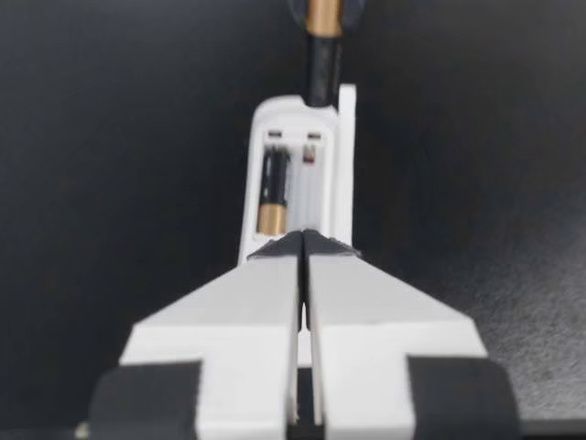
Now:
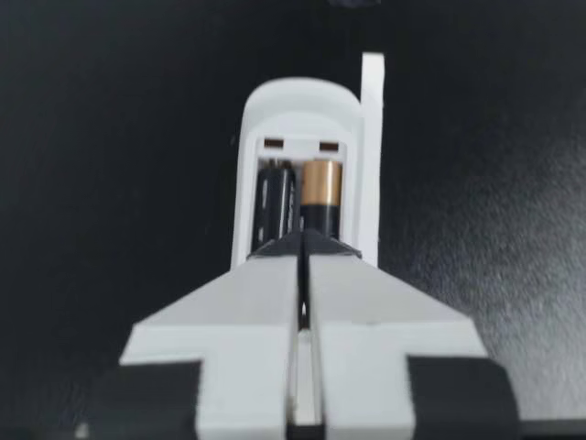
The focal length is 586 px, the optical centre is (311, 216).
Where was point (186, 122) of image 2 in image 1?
[212, 130]
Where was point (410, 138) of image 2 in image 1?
[375, 142]
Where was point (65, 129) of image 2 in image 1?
[124, 135]
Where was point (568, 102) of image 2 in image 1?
[489, 118]
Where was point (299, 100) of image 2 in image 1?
[294, 109]
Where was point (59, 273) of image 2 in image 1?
[115, 233]
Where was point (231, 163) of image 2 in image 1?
[244, 158]
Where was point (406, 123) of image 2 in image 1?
[371, 131]
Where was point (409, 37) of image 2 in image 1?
[374, 75]
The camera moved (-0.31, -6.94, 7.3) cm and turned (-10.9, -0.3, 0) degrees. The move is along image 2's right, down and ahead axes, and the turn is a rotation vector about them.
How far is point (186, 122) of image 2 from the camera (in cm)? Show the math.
Same point in image 1: (212, 130)
Lens distortion: small
Corrected for the turn = (212, 130) rotated by (10.9, 0.3, 0) degrees = (210, 12)
Shift in y = 12 - 122 = -110 px
Pixels from centre = 12 - 216 = -204 px
Depth = (focal length × move down - pixels from centre × move ahead) / shift = (586 × (-6.94) - (-204) × 7.3) / (-110) = (-4066.84 - (-1489.2)) / (-110) = -2577.64 / (-110) = 23.4 cm
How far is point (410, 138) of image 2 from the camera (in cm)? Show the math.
Same point in image 1: (375, 142)
Lens distortion: small
Corrected for the turn = (375, 142) rotated by (10.9, 0.3, 0) degrees = (381, 24)
Shift in y = 24 - 138 = -114 px
Pixels from centre = 24 - 216 = -192 px
Depth = (focal length × move down - pixels from centre × move ahead) / shift = (586 × (-6.94) - (-192) × 7.3) / (-114) = (-4066.84 - (-1401.6)) / (-114) = -2665.24 / (-114) = 23.4 cm
